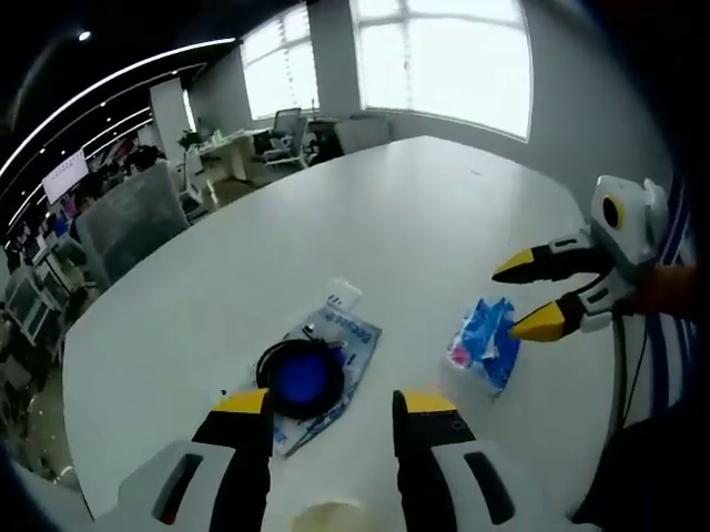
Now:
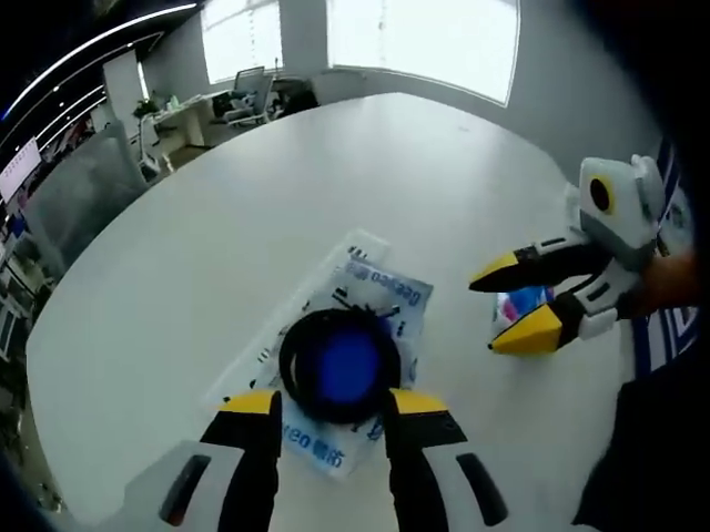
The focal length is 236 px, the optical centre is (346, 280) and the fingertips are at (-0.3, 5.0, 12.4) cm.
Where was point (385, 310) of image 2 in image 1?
[336, 344]
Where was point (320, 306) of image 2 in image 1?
[292, 337]
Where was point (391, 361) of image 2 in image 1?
[335, 379]
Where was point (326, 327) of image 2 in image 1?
[291, 352]
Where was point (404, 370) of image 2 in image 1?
[345, 390]
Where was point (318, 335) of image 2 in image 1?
[287, 354]
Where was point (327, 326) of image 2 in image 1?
[295, 349]
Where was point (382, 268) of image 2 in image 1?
[347, 313]
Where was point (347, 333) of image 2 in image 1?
[307, 355]
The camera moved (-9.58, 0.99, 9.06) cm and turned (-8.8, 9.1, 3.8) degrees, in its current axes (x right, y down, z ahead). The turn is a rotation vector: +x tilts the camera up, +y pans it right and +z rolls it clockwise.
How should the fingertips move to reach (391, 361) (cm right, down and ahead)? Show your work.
Match in image 1: (335, 379)
Lens distortion: small
Without the rotation = (335, 379) rotated by (8.8, -9.1, -3.8) degrees = (304, 342)
Parallax in x = 304 - 391 = -87 px
Pixels from centre = 304 - 346 = -42 px
Depth = (focal length * move right - pixels from centre * move ahead) / parallax = (236 * (-9.58) - (-42) * 9.06) / (-87) = (-2260.88 - (-380.52)) / (-87) = -1880.36 / (-87) = 21.6 cm
Right of the camera: about 4.3 cm
Down from the camera: about 7.9 cm
From the fingertips = (right, down, depth) - fingertips = (4.3, 7.9, 21.6) - (-0.3, 5.0, 12.4) = (4.6, 2.9, 9.2) cm
Would closing now pinch that exact spot? no
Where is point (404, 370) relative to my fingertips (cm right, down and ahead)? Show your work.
Match in image 1: (345, 390)
Lens distortion: small
Without the rotation = (345, 390) rotated by (8.8, -9.1, -3.8) degrees = (314, 350)
Parallax in x = 314 - 404 = -90 px
Pixels from centre = 314 - 346 = -32 px
Depth = (focal length * move right - pixels from centre * move ahead) / parallax = (236 * (-9.58) - (-32) * 9.06) / (-90) = (-2260.88 - (-289.92)) / (-90) = -1970.96 / (-90) = 21.9 cm
Right of the camera: about 5.8 cm
Down from the camera: about 9.0 cm
From the fingertips = (right, down, depth) - fingertips = (5.8, 9.0, 21.9) - (-0.3, 5.0, 12.4) = (6.1, 4.0, 9.5) cm
Would closing now pinch that exact spot? no
